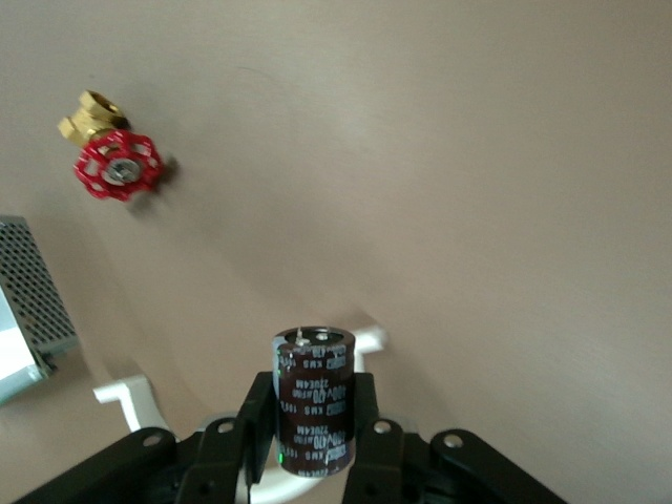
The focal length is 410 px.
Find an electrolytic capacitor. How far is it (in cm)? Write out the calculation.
Position in the image: (313, 398)
Opposite edges: (314, 327), (314, 477)
Span in pixels = 477 - 327 = 150 px
Actual span: about 5.0 cm
Depth = focal length * actual span / span in pixels = 410 * 5.0 / 150 = 13.7 cm
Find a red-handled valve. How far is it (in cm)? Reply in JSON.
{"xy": [119, 168], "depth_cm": 25.2}
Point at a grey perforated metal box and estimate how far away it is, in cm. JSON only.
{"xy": [33, 305], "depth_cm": 28.6}
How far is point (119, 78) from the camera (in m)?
0.287
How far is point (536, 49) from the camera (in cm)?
23.1
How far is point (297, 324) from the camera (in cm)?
26.7
